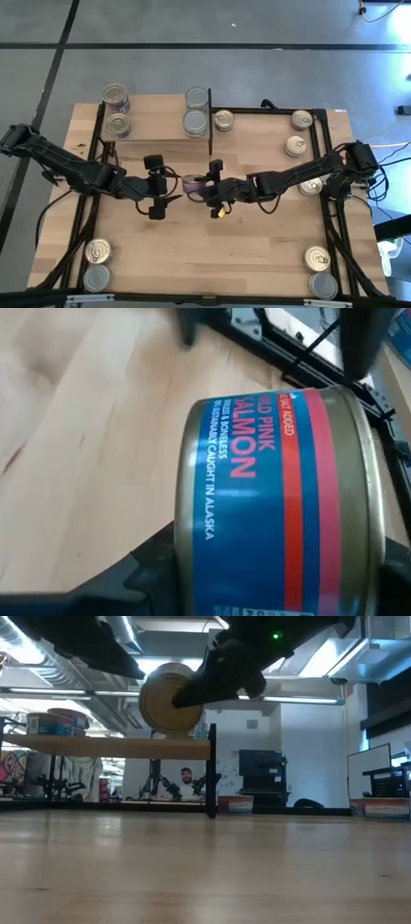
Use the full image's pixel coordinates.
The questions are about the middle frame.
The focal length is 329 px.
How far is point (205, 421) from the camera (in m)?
0.086
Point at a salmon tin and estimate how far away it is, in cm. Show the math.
Pixel: (278, 520)
Edge pixels: (174, 520), (383, 520)
Size in the image = 383 - 174 = 209 px
Actual size ≈ 4.6 cm
Depth = focal length * actual size / size in the image = 329 * 4.6 / 209 = 7.2 cm
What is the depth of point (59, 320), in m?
0.313
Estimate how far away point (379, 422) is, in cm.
57.0
